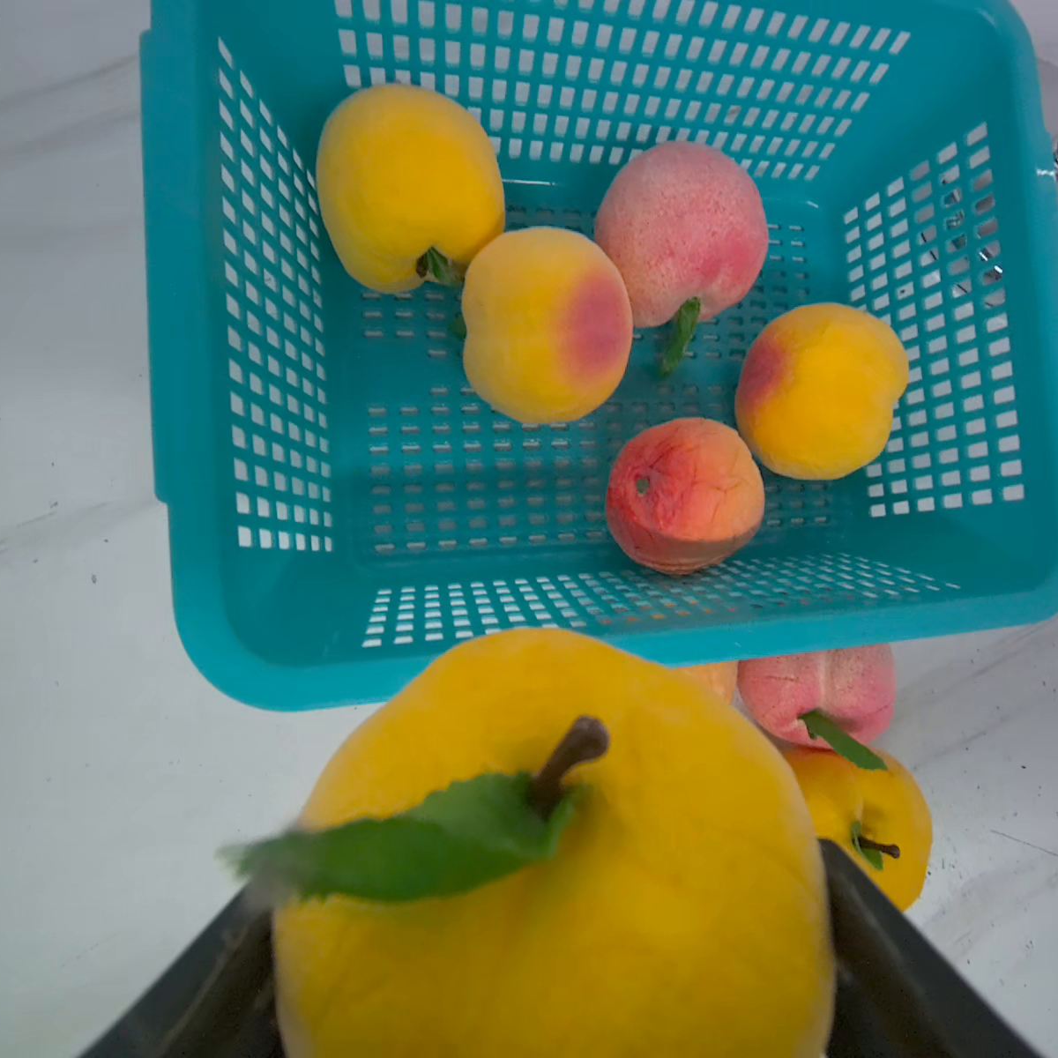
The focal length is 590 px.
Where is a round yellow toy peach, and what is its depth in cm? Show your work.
Position in the image: (549, 321)
Endpoints: (465, 325), (632, 325)
Apparent span = 632 - 465 = 167 px
Physical span: about 7.0 cm
Depth = focal length * physical span / apparent span = 590 * 7.0 / 167 = 24.7 cm
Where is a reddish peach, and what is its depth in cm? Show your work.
Position in the image: (684, 494)
Endpoints: (607, 521), (758, 471)
Apparent span = sqrt((758 - 607)^2 + (521 - 471)^2) = 159 px
Physical span: about 6.9 cm
Depth = focal length * physical span / apparent span = 590 * 6.9 / 159 = 25.6 cm
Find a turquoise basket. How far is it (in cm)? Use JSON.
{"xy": [384, 523], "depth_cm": 28.7}
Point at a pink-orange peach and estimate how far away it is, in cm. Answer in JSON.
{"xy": [678, 226], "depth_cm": 25.2}
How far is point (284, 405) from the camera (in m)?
0.233
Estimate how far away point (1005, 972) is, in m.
0.350
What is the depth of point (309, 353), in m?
0.259
